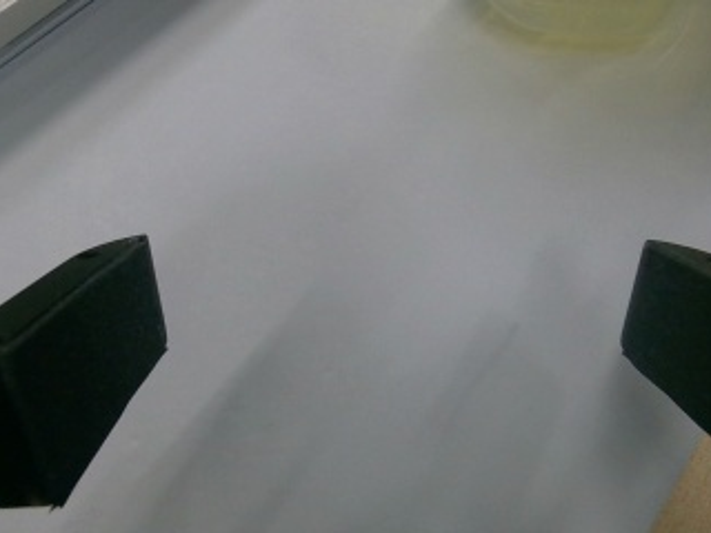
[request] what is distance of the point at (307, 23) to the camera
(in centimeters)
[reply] About 17.6 cm
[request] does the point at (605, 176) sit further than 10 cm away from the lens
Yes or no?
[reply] Yes
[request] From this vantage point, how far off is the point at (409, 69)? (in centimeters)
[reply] About 16.1 cm
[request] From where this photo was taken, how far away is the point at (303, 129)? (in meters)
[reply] About 0.155 m
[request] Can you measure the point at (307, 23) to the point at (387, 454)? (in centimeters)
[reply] About 15.0 cm
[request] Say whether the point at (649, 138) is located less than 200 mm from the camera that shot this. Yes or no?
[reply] Yes
